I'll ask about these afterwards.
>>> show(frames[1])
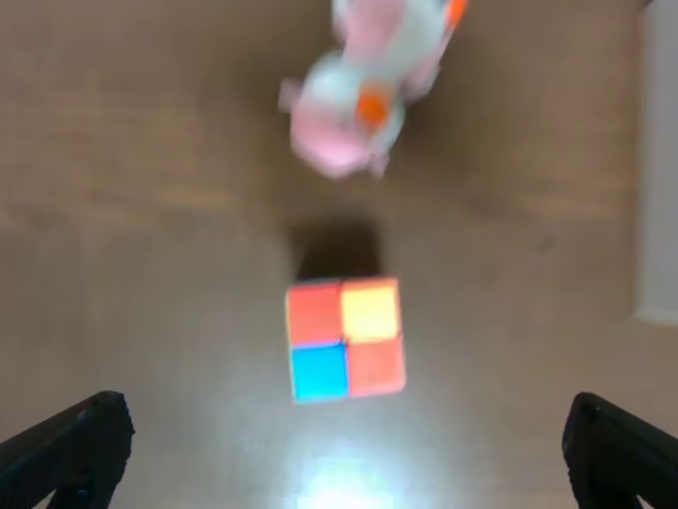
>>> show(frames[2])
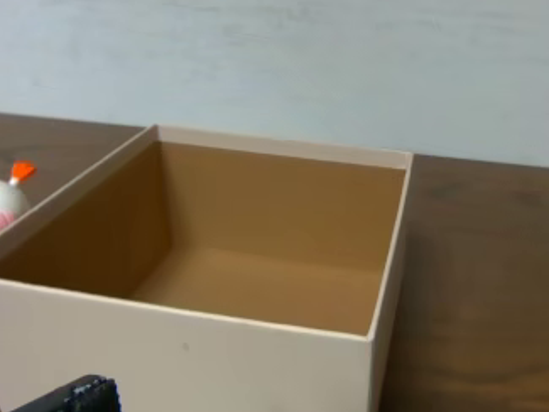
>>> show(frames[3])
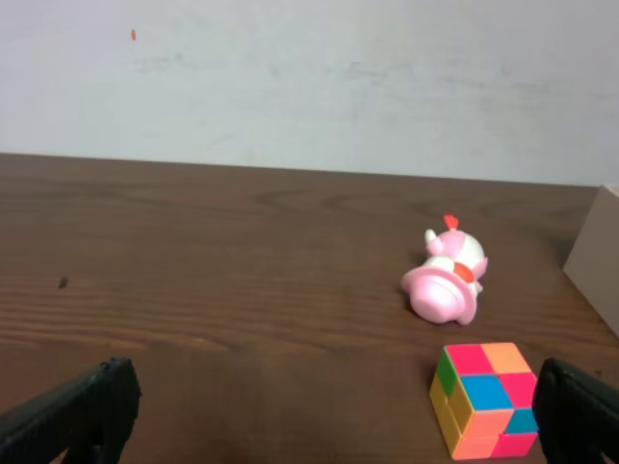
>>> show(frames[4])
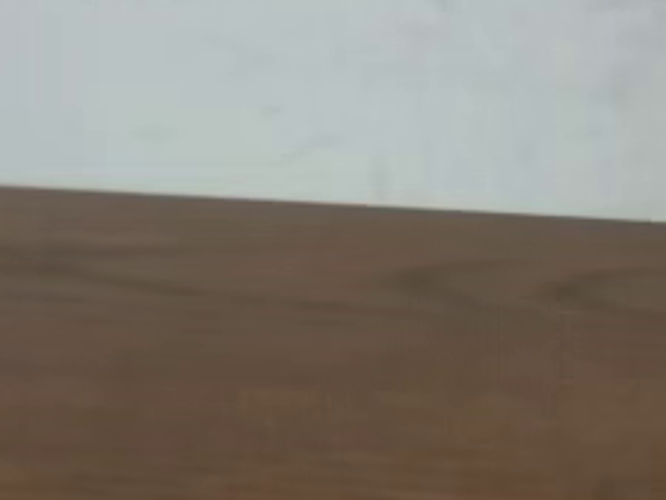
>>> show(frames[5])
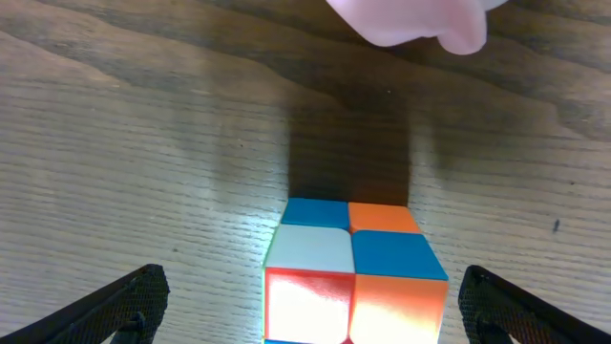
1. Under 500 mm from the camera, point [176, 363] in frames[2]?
yes
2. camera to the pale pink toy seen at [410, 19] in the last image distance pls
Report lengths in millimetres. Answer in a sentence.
Judging by eye, the pale pink toy seen at [410, 19] in the last image is 79 mm from the camera.
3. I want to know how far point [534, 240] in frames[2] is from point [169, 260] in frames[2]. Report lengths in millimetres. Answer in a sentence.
The segment joining point [534, 240] in frames[2] and point [169, 260] in frames[2] has a length of 297 mm.
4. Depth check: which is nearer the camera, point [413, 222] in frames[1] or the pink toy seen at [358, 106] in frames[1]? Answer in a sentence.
From the camera's viewpoint, the closer of point [413, 222] in frames[1] and the pink toy seen at [358, 106] in frames[1] is the pink toy seen at [358, 106] in frames[1].
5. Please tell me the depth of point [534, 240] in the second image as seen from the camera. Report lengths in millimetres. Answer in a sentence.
Point [534, 240] in the second image has a depth from the camera of 436 mm.
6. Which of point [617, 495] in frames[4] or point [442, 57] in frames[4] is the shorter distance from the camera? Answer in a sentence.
Point [617, 495] in frames[4] and point [442, 57] in frames[4] differ in depth, and the closer of them is point [617, 495] in frames[4].
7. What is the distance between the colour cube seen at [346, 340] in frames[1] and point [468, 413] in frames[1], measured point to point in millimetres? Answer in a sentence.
The distance separating the colour cube seen at [346, 340] in frames[1] and point [468, 413] in frames[1] is roughly 99 mm.
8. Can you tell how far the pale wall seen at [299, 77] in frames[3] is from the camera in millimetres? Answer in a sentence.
The camera's distance to the pale wall seen at [299, 77] in frames[3] comes out to 549 mm.
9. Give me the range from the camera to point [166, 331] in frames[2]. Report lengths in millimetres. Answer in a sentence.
Relative to the camera, point [166, 331] in frames[2] sits at a depth of 229 mm.
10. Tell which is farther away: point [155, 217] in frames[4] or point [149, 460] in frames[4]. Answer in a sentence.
Comparing point [155, 217] in frames[4] with point [149, 460] in frames[4], the object at greater depth is point [155, 217] in frames[4].
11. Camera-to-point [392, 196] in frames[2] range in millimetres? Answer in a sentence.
Point [392, 196] in frames[2] appears at a camera distance of 368 mm.
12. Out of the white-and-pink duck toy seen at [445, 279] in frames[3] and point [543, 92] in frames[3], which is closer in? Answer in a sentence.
Between point [543, 92] in frames[3] and the white-and-pink duck toy seen at [445, 279] in frames[3], the nearer to the camera turns out to be the white-and-pink duck toy seen at [445, 279] in frames[3].
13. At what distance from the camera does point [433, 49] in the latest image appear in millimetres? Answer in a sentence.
The scene depth at point [433, 49] in the latest image is 110 mm.
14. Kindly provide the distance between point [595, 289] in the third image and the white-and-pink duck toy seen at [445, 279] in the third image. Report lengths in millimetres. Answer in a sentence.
The segment joining point [595, 289] in the third image and the white-and-pink duck toy seen at [445, 279] in the third image has a length of 171 mm.
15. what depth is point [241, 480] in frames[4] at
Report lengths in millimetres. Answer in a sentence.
The image puts point [241, 480] in frames[4] at a depth of 388 mm.
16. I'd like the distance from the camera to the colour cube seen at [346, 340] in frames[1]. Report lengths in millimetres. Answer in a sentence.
The distance from the camera to the colour cube seen at [346, 340] in frames[1] is 203 mm.
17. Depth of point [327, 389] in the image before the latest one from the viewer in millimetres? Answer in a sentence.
The image puts point [327, 389] in the image before the latest one at a depth of 441 mm.
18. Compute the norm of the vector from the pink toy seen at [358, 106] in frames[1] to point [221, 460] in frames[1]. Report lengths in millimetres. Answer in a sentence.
The pink toy seen at [358, 106] in frames[1] and point [221, 460] in frames[1] are 198 mm apart.
